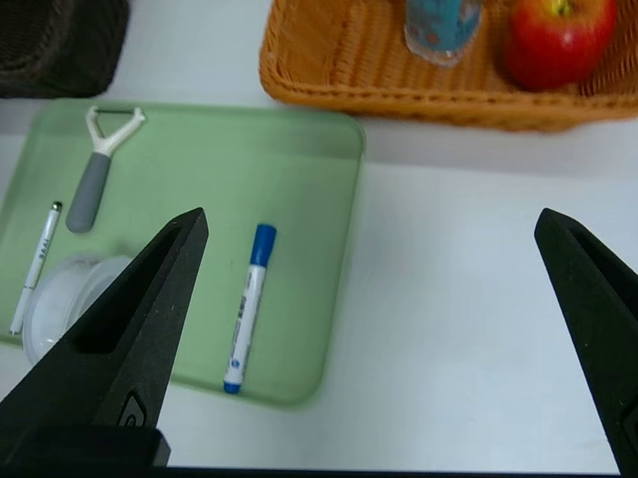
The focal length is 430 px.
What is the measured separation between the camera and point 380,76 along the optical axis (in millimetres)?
423

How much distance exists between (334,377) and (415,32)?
308 millimetres

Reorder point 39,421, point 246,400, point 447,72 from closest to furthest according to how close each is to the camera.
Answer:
point 39,421, point 246,400, point 447,72

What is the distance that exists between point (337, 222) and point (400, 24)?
0.217 metres

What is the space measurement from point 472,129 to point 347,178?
0.127 metres

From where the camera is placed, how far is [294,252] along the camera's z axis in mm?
397

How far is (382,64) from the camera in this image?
0.428 metres

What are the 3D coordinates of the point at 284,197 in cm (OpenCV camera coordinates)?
(-3.2, -4.0, 41.7)

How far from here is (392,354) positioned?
0.354 metres

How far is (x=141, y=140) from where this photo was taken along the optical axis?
0.475 meters

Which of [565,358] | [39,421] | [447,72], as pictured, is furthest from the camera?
[447,72]

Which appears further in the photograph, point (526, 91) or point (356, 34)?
point (356, 34)

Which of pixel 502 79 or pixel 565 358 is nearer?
pixel 565 358

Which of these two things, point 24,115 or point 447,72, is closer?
point 447,72

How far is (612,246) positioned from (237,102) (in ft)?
1.259

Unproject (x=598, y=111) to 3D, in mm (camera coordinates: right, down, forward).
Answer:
(198, -90, 299)

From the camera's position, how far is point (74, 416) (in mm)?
66

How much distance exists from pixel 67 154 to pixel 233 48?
220 mm

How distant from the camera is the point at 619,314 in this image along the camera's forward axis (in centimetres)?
8.4

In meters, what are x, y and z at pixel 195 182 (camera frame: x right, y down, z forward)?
(-0.125, -0.057, 0.443)

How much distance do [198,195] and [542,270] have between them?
0.325 m

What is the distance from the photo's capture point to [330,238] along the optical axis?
39.5cm

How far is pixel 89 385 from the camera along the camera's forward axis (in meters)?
0.071
